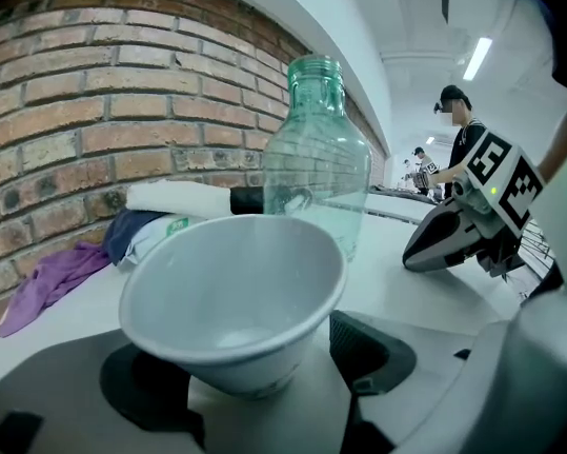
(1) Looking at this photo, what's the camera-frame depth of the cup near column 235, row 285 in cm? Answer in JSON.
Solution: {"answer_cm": 11.7}
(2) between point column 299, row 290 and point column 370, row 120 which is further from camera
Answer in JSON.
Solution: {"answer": "point column 370, row 120"}
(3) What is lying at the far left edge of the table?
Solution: It is a crumpled purple cloth.
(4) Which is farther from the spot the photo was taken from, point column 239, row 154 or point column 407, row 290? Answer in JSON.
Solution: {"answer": "point column 239, row 154"}
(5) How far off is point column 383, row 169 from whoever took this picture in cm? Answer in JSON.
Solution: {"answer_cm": 311.1}
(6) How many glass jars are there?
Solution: One.
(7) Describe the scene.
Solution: A gripper's jaws are around a white bowl-like container on a white table, with a clear greenish glass jar behind it. Crumpled cloths lie by a brick wall on the left. On the right is another gripper with black-and-white square markers, and people in dark caps stand in the background.
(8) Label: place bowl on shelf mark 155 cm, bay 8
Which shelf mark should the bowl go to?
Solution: 155 cm
